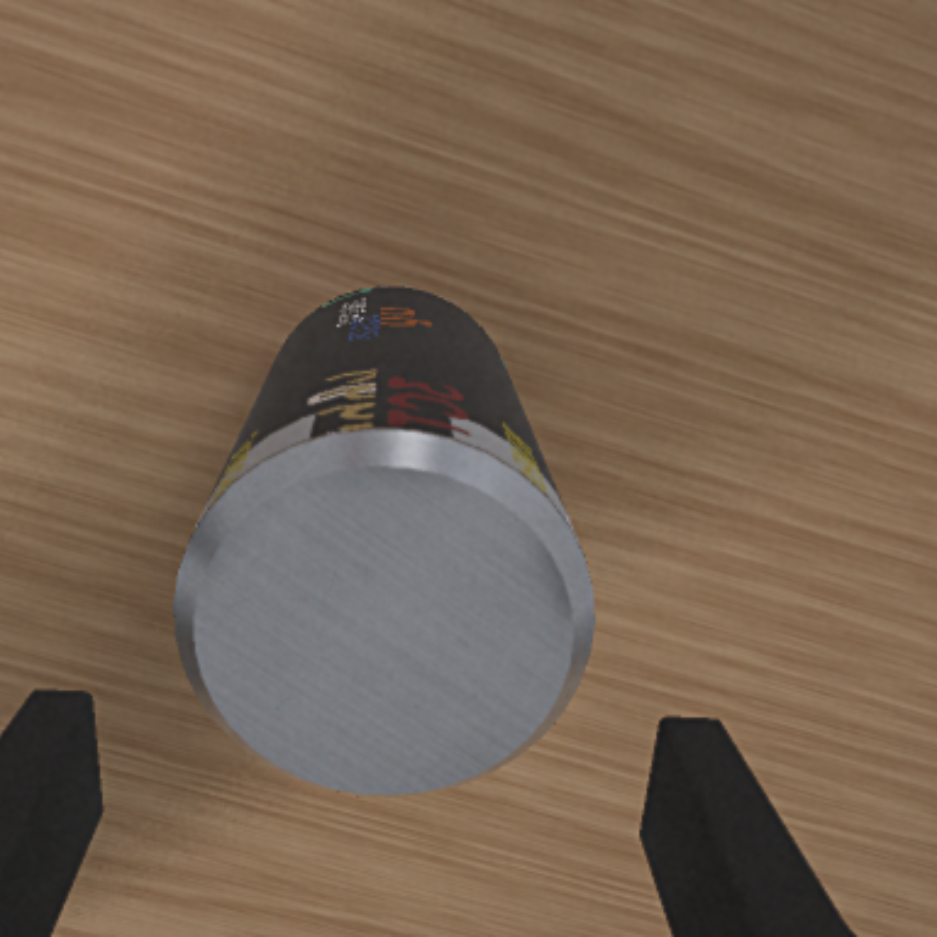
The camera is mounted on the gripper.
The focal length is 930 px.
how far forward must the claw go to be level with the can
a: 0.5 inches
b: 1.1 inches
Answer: b
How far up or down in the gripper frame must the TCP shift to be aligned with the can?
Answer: 0.6 inches up.
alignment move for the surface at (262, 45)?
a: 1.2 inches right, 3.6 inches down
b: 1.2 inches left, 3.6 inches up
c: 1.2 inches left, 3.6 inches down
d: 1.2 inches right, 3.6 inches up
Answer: b
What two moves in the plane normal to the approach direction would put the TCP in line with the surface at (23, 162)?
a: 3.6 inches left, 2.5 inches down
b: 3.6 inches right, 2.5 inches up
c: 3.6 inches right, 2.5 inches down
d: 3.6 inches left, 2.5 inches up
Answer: d
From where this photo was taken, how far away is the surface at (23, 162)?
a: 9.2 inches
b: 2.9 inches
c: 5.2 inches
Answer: a
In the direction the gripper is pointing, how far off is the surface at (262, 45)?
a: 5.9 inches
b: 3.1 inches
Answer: a
